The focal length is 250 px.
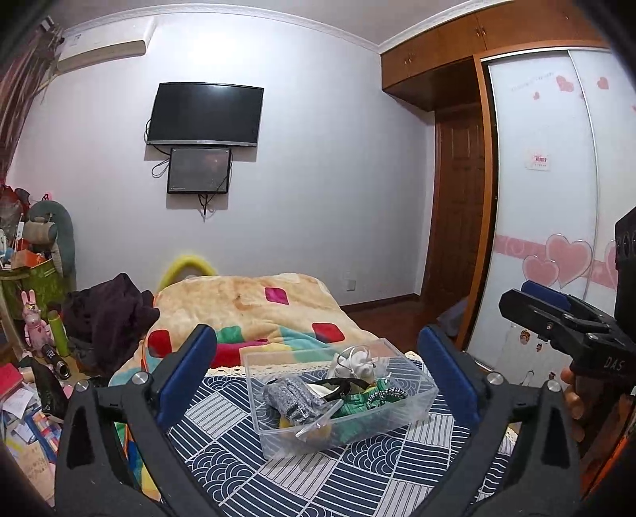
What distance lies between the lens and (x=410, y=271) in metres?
2.365

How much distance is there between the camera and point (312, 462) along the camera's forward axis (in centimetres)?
22.3

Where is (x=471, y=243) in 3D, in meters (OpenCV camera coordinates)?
(1.312, -0.120, 1.813)

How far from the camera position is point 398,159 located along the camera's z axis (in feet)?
6.534

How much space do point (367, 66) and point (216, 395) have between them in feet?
7.888

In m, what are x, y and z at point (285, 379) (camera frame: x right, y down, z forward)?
(-0.043, 0.157, 0.287)

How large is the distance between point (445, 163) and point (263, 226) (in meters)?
1.762

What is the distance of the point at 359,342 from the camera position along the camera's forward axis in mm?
679

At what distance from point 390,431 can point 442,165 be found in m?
2.357

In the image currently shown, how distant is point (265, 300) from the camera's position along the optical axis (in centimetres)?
83.0

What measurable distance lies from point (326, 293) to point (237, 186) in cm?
94.0

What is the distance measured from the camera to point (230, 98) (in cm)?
123.6

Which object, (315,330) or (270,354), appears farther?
(315,330)

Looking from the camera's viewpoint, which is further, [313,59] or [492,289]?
[313,59]

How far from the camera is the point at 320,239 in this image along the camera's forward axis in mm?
1823

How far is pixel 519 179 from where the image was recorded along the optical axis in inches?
36.34

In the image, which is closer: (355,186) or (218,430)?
(218,430)

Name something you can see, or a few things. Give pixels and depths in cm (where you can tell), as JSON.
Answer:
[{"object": "white scrunchie", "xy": [360, 364], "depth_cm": 34.4}, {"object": "colourful patchwork blanket", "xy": [254, 306], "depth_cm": 77.3}, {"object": "clear plastic box", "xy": [402, 418]}, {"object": "TV", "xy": [204, 113], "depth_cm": 119.3}, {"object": "blue patterned cloth", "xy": [358, 477]}]
